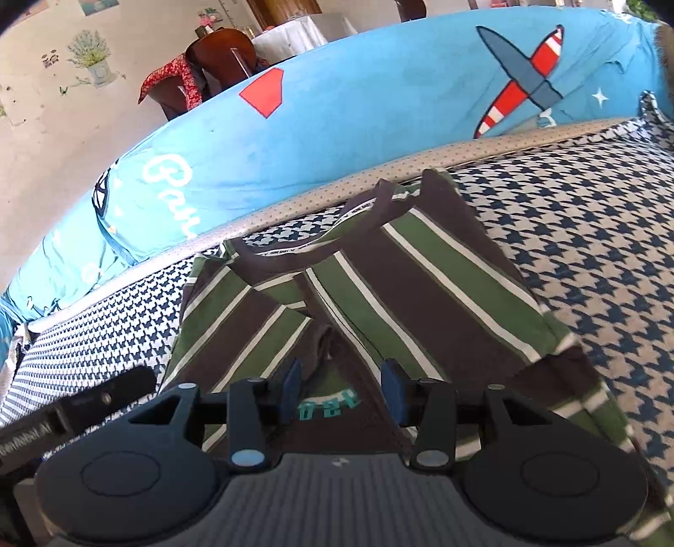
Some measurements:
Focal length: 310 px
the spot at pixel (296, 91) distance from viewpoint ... 0.299 m
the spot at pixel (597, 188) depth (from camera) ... 0.198 m
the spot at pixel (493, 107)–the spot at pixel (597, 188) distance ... 0.150 m
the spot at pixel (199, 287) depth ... 0.290 m
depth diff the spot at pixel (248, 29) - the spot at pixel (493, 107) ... 1.416 m
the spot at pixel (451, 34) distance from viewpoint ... 0.242 m
